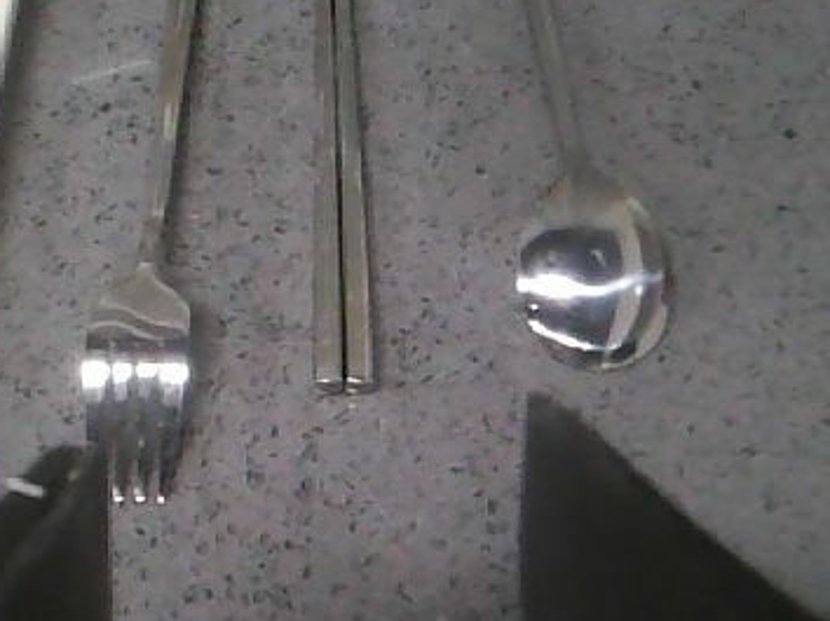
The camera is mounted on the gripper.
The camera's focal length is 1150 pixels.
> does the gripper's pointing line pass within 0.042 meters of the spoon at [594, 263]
Nope.
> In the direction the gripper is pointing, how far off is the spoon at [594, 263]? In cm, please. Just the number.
16.5
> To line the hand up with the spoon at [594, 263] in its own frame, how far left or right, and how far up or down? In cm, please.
right by 6.9, down by 4.2
